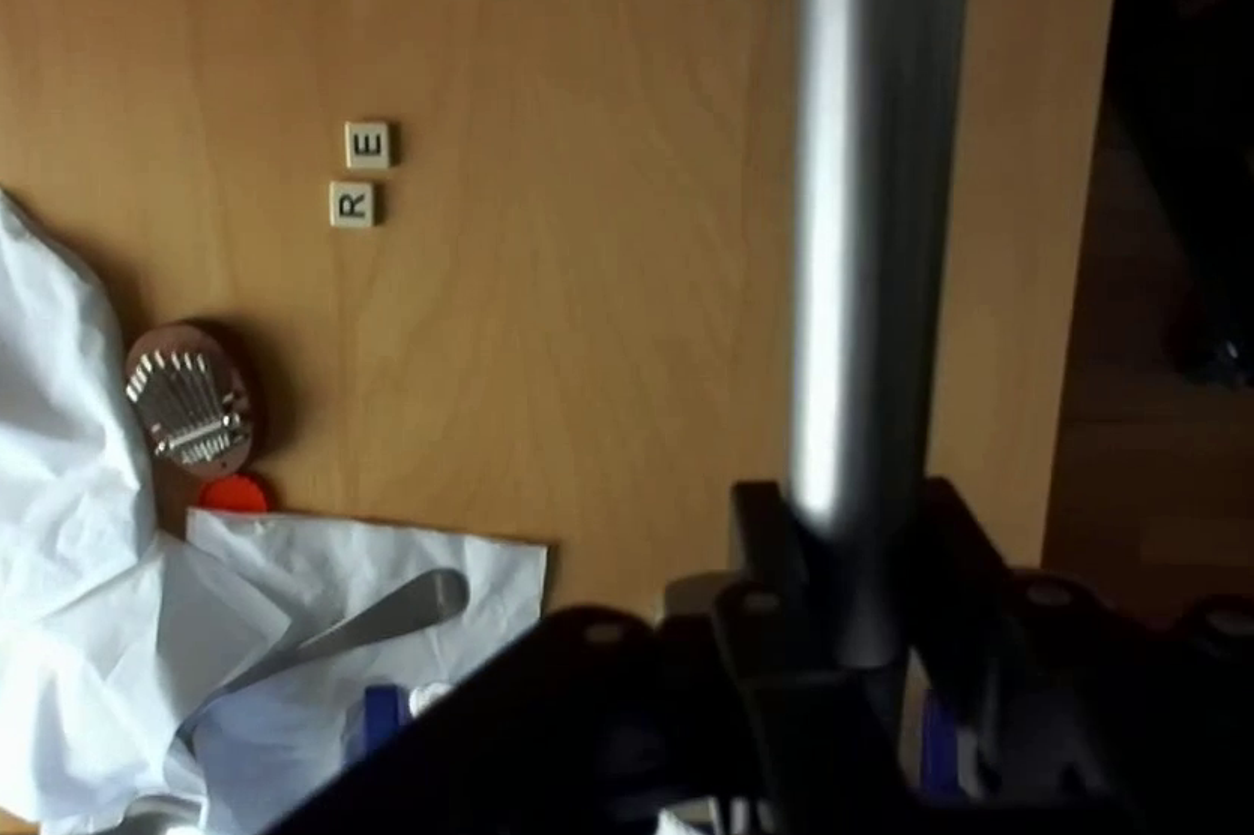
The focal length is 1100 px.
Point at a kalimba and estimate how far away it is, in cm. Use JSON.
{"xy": [191, 397], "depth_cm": 47.7}
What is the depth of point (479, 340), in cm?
49.0
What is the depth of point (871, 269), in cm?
13.9
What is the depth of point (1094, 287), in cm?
123.3
